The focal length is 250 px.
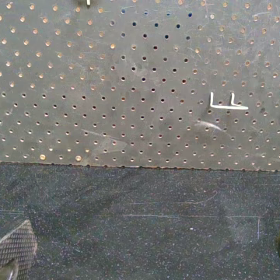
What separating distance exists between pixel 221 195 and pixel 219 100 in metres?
0.126

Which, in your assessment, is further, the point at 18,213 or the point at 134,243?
the point at 18,213

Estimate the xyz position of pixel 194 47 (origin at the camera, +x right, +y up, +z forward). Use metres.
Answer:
(0.066, 0.112, 0.305)

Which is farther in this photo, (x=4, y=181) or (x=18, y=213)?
(x=4, y=181)

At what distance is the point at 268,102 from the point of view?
0.331m

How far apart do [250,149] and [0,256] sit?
34.9cm

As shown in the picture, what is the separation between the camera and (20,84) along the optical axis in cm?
32.9

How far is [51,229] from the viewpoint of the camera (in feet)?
0.915

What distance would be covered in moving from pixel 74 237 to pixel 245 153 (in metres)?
0.259

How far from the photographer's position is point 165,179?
0.356 metres

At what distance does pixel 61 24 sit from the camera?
0.298 m

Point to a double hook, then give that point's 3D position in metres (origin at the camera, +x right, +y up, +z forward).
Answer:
[224,106], at (0.113, 0.044, 0.334)

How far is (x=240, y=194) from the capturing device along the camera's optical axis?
0.332 m

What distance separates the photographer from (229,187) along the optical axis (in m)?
0.343

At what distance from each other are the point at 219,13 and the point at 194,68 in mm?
66

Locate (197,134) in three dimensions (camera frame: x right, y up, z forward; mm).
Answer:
(81, 7, 354)

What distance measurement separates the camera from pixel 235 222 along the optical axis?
290 millimetres

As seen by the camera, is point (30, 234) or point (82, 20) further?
point (82, 20)
